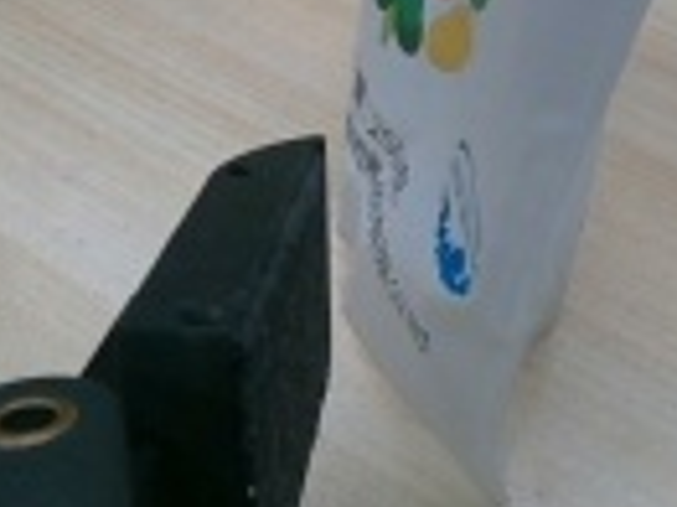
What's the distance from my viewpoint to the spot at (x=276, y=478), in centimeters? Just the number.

8.1

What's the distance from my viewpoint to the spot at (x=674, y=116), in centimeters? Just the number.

20.5

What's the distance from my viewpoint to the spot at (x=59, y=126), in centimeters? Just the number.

20.0

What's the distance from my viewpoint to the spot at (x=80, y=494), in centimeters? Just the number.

6.4

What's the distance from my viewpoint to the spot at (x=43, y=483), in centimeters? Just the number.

6.5

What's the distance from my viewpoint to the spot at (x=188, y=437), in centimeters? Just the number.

7.5

